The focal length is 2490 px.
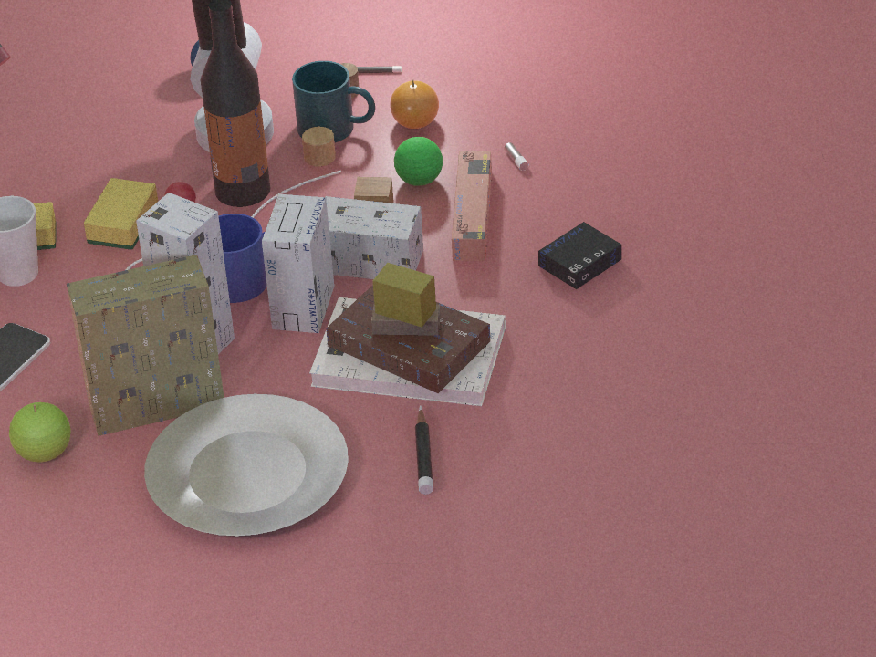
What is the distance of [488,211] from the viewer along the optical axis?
10.953ft

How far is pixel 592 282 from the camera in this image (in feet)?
10.595

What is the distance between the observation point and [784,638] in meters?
2.751

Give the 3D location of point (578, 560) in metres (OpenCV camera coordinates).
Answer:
(0.161, 0.266, 2.855)

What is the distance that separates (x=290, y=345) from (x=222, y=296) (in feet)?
0.372

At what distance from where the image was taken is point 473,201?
331.0cm

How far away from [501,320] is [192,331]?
405 mm

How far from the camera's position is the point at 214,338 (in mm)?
3008

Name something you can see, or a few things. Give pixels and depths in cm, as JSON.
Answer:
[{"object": "sponge", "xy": [119, 213], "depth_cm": 332.7}, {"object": "marker", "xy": [423, 454], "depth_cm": 297.4}]

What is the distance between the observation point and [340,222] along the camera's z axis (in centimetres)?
322.9

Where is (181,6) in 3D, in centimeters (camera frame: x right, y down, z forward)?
(-38.8, -48.6, 376.5)

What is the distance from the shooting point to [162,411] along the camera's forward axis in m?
3.056

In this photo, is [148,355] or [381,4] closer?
[148,355]

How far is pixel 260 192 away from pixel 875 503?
38.24 inches

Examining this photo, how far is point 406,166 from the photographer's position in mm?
3360

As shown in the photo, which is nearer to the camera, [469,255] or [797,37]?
[469,255]

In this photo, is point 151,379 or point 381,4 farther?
point 381,4

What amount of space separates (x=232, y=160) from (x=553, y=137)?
45.9cm
